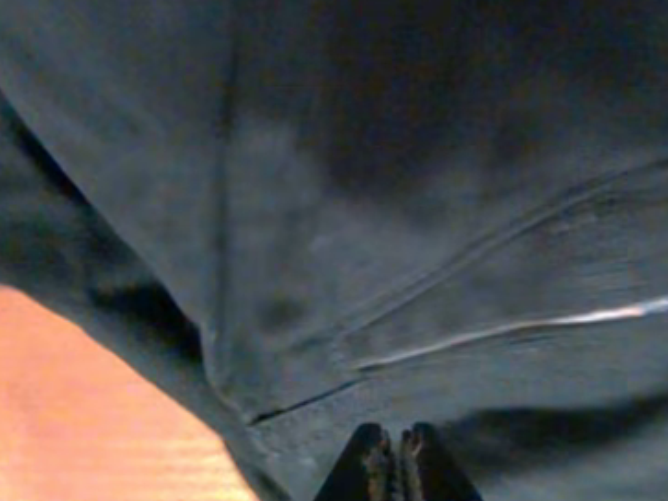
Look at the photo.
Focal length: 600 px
Which one is less deep in the scene, the spot at column 402, row 198 or the spot at column 100, row 279?
Answer:
spot at column 402, row 198
What is the distance between the camera and the spot at column 249, row 297 (centimeters)? Number only.
Answer:
15.6
Could you figure out which of the spot at column 83, row 420 and the spot at column 214, row 148 is farther away?
Answer:
spot at column 83, row 420
Between the spot at column 437, row 63 and the spot at column 72, row 0, which is further from where the shot was taken?
Answer:
spot at column 72, row 0
